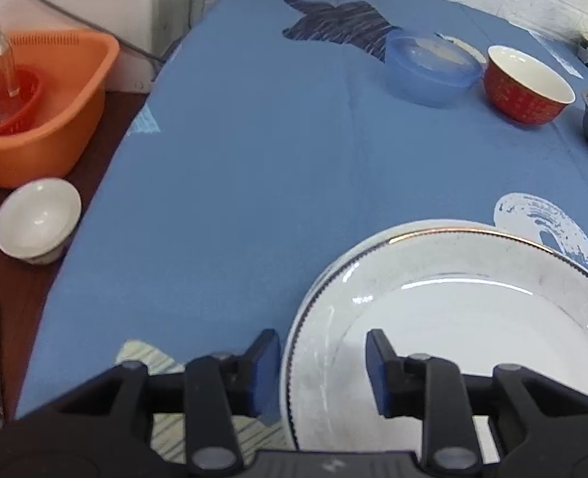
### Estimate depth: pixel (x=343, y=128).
about 12.9 inches

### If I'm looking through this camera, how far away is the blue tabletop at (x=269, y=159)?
about 11.4 inches

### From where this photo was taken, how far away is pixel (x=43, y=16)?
about 19.9 inches

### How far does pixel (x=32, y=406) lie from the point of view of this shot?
about 6.4 inches

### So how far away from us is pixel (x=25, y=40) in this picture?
about 20.3 inches

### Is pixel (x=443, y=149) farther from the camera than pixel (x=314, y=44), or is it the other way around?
pixel (x=314, y=44)

